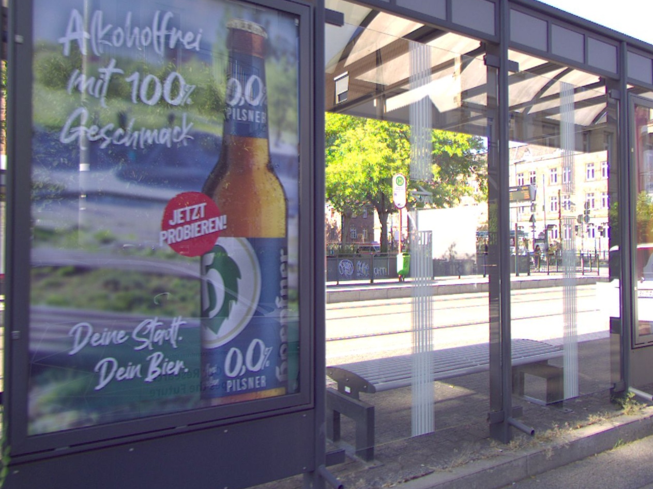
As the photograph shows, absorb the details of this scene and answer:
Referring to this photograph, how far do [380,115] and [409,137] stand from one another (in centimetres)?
226

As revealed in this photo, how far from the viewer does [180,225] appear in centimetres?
212

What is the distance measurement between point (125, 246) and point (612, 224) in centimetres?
362

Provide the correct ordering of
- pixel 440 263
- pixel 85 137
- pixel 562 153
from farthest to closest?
1. pixel 440 263
2. pixel 562 153
3. pixel 85 137

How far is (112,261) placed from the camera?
1945 millimetres

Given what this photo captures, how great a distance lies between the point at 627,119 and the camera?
4.11 m

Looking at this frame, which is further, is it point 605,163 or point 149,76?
point 605,163

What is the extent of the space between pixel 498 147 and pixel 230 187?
1.80 meters

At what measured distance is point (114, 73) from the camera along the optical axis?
195 cm

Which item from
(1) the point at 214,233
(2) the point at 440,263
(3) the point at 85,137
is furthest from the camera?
(2) the point at 440,263

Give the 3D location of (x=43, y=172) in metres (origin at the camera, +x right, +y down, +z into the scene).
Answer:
(-1.05, -0.26, 1.81)

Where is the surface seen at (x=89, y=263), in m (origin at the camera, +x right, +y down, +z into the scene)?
(-0.91, 0.07, 1.88)

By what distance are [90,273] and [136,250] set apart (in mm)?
199

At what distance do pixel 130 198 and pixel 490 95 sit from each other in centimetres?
235

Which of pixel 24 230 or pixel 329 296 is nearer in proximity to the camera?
pixel 24 230

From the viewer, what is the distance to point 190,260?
84.1 inches

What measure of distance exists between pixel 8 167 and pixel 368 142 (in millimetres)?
29587

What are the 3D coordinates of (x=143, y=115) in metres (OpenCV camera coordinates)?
(-0.75, -0.51, 2.02)

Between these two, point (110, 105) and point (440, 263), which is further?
point (440, 263)

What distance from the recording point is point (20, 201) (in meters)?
1.74

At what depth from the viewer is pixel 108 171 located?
1.96m

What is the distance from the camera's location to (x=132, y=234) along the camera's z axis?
1.99 metres

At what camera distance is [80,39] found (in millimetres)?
1865
